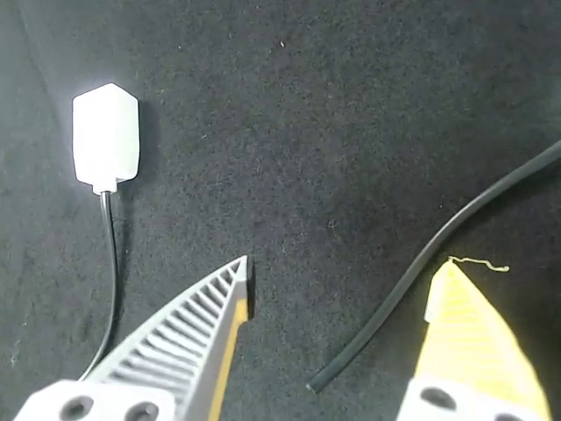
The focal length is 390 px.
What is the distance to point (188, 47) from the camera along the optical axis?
0.917ft

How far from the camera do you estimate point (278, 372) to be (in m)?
0.189

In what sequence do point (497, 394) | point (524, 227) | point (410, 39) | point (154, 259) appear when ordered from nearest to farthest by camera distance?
point (497, 394) → point (524, 227) → point (410, 39) → point (154, 259)

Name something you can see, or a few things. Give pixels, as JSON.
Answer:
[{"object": "black cable", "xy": [382, 314]}]

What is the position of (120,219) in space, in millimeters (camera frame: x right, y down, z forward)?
(-108, 5, 271)

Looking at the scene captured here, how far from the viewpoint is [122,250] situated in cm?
26.3

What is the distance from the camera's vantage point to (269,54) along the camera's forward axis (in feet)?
0.799

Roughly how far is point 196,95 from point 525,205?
200 mm

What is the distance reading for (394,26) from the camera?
0.676 ft

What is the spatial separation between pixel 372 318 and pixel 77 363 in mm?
201

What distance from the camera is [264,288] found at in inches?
8.05

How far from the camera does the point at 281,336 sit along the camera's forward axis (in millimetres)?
193

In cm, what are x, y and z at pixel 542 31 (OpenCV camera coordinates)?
(11.2, -7.8, 16.9)

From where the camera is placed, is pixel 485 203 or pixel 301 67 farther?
pixel 301 67

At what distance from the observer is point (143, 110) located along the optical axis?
0.287 m

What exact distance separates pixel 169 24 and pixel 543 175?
26.4 cm

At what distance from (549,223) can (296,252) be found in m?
0.107

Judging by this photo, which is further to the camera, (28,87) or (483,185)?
(28,87)
